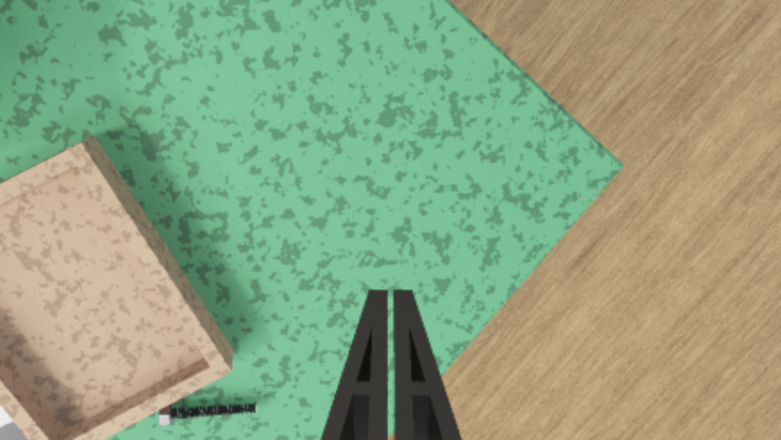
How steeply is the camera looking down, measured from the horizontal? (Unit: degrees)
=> 70
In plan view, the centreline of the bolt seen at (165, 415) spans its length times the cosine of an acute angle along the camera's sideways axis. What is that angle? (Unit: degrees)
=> 2
